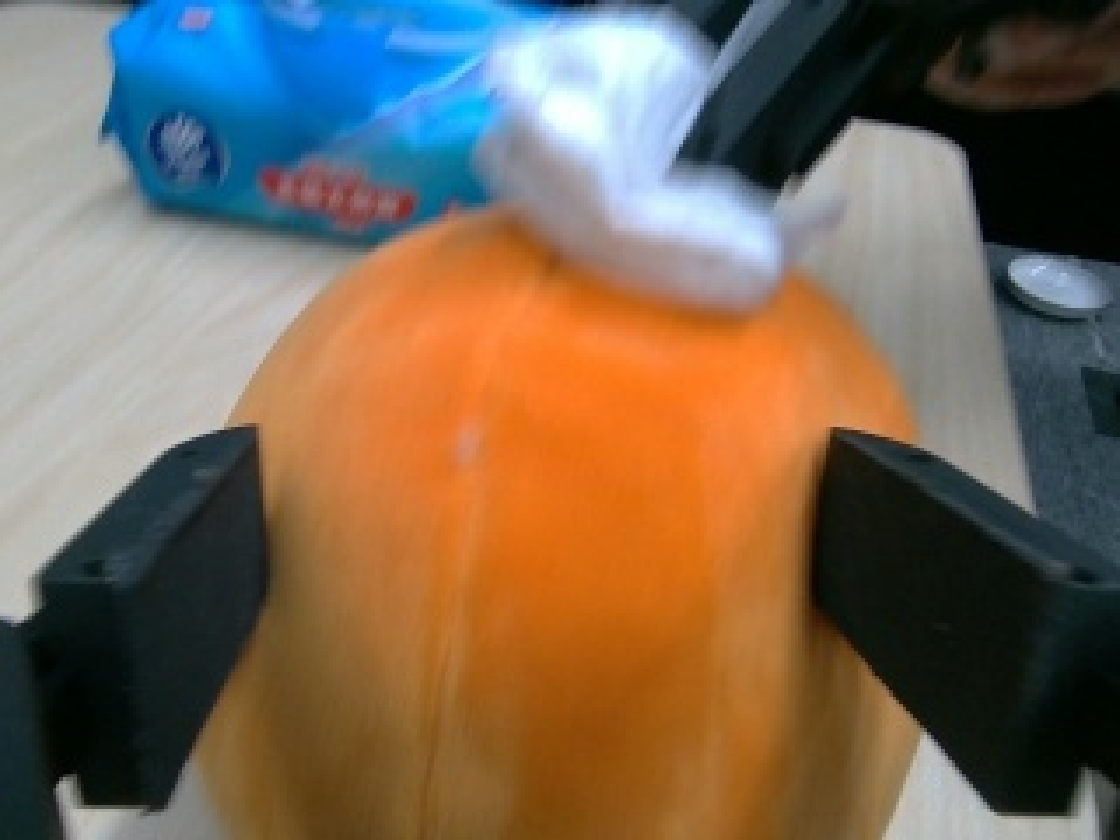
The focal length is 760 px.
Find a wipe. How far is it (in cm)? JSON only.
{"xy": [603, 78], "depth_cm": 9.8}
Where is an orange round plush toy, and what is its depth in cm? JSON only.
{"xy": [547, 663], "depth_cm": 7.5}
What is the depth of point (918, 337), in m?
0.261
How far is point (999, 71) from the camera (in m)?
0.163
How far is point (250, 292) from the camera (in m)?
0.275
